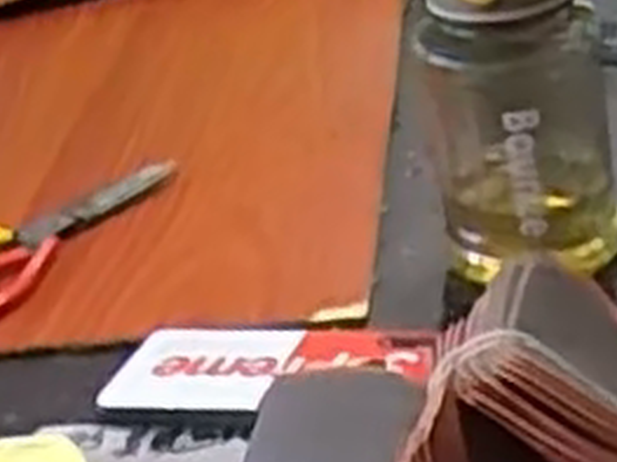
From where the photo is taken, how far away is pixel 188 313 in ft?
2.647

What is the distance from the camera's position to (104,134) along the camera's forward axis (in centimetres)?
105.1

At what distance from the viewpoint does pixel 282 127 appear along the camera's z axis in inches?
40.23

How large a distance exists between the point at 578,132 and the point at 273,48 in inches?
16.57

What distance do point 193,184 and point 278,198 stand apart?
0.200 feet

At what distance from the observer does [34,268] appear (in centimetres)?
87.3

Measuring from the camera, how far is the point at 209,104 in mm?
1076

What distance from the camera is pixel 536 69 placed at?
0.748m

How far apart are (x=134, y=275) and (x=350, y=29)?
1.208 ft

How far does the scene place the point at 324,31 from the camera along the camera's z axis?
1.158 m

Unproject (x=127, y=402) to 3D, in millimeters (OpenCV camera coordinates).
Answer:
(-83, 80, 732)

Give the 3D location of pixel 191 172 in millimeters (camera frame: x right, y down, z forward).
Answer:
(-72, -37, 971)

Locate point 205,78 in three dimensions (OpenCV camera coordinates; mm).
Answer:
(-73, -109, 1117)

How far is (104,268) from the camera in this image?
2.835 ft

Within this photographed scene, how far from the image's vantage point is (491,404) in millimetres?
465
